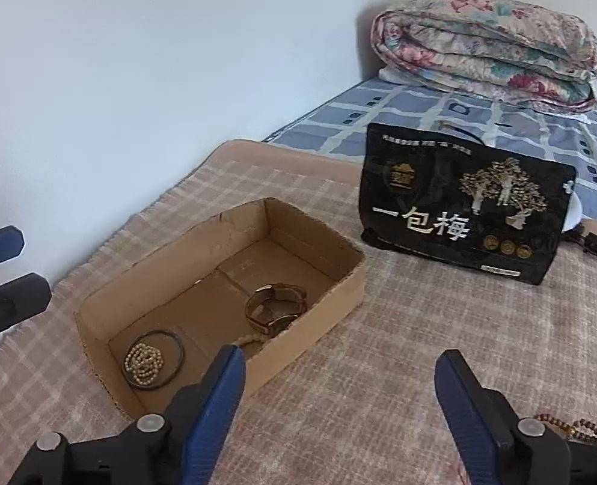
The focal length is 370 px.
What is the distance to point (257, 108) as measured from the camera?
751 millimetres

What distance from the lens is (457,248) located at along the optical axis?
39.0 cm

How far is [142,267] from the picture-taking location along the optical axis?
1.206 feet

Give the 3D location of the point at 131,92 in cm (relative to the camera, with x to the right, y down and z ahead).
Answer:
(-25.5, -22.4, 48.3)

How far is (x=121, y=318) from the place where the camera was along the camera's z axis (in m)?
0.363

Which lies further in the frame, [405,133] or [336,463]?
[405,133]

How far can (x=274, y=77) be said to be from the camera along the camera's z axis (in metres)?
0.765

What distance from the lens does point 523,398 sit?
0.869ft

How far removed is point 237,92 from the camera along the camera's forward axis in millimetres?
685

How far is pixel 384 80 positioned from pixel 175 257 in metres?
0.976

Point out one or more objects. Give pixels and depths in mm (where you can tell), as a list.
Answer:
- black snack bag (465, 212): 376 mm
- dark ring bangle (180, 348)
- pearl strand (144, 359)
- open cardboard box (333, 294): 316 mm
- brown watch (272, 308)
- brown bead string (575, 428)

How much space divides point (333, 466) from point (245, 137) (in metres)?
0.649

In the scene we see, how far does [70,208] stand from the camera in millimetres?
452

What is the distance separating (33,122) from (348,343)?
0.462 meters

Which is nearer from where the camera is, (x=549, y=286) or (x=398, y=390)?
(x=398, y=390)

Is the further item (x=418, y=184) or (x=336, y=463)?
(x=418, y=184)

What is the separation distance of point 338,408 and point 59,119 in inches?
18.77

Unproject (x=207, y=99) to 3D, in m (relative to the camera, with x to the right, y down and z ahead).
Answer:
(-0.169, -0.258, 0.622)
